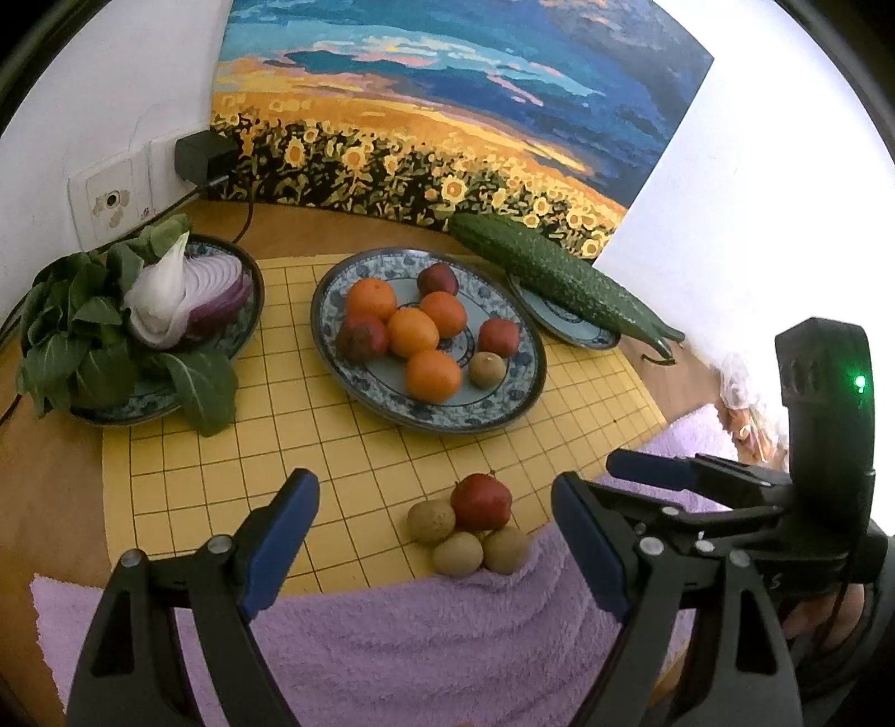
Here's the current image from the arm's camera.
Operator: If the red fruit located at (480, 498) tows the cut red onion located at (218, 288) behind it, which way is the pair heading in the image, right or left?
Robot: Right
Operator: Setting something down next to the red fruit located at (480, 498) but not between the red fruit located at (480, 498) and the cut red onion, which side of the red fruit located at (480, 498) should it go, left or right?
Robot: Right
